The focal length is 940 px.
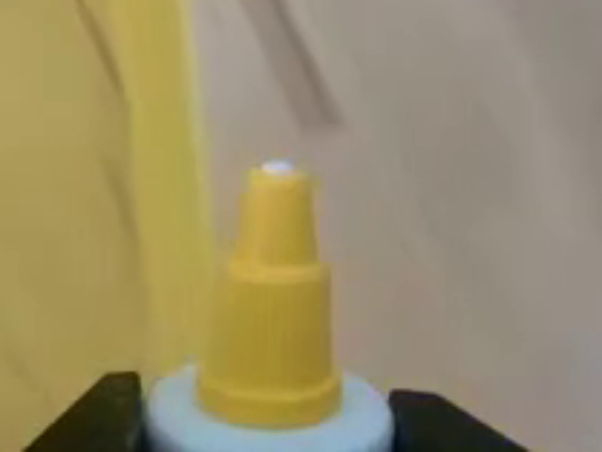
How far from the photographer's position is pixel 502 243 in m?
0.250

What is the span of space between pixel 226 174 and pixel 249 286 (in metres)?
0.141

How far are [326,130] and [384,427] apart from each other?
5.84 inches

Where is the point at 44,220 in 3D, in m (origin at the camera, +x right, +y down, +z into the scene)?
(-0.062, -0.001, 0.219)

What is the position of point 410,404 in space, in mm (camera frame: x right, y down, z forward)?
(11, 19, 99)

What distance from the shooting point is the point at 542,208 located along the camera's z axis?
9.94 inches

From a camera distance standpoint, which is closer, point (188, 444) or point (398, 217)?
point (188, 444)

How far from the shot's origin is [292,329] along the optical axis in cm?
9.1

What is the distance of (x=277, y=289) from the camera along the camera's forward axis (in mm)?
91

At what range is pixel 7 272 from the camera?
0.217 meters

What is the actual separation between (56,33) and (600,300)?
0.157m

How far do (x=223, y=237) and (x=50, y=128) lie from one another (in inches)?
1.95

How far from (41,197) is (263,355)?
0.465ft

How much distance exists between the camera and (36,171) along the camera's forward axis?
0.218 m

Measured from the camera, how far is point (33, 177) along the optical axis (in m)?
0.218

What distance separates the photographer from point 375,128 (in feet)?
0.785

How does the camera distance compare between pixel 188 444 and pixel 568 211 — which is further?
pixel 568 211

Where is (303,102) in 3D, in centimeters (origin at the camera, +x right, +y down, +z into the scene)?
(0.0, -3.0, 23.4)

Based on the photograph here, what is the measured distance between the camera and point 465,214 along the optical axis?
247 mm

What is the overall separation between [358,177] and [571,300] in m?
0.068
